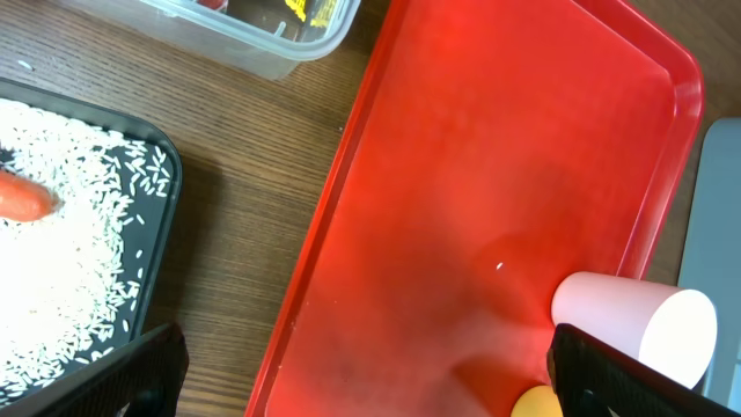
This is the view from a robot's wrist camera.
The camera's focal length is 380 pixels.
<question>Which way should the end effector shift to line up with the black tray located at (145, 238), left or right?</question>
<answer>Left</answer>
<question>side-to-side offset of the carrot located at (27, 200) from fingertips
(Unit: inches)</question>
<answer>Left 6.4 in</answer>
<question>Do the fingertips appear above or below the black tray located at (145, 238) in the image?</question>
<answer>Below</answer>
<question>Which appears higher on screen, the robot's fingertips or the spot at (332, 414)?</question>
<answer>The robot's fingertips</answer>
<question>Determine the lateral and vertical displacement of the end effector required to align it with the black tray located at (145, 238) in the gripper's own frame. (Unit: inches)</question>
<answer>Left 5.0 in / down 1.4 in</answer>
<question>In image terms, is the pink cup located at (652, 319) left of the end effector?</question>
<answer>No</answer>
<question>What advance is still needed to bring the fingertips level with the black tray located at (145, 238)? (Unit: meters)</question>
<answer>0.110 m</answer>
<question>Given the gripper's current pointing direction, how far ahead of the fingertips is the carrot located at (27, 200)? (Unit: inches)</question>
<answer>3.5 in</answer>
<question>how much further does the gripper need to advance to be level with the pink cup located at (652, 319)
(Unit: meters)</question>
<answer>0.110 m</answer>
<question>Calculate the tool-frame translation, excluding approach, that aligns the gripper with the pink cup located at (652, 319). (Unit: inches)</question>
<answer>Right 7.0 in / down 3.7 in</answer>
